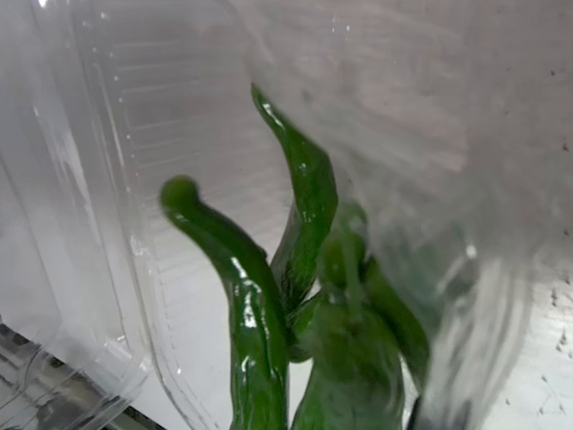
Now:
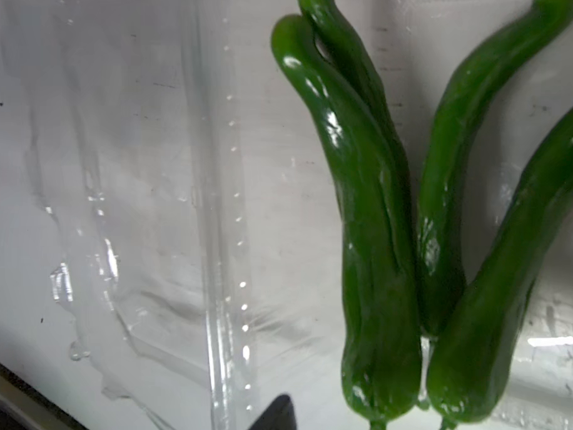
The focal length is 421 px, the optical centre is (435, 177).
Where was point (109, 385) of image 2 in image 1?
[140, 363]
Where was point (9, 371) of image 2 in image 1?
[75, 372]
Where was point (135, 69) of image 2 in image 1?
[121, 98]
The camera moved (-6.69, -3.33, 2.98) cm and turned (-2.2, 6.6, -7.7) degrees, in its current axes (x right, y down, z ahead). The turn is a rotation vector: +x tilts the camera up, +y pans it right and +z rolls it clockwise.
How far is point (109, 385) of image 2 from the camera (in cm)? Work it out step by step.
Same point in image 1: (140, 363)
Lens distortion: small, but non-square pixels can throw off triangulation
Estimated depth ≈ 24.8 cm
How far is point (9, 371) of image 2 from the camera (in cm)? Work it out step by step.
Same point in image 1: (75, 372)
Lens distortion: small, but non-square pixels can throw off triangulation
Estimated depth ≈ 31.7 cm
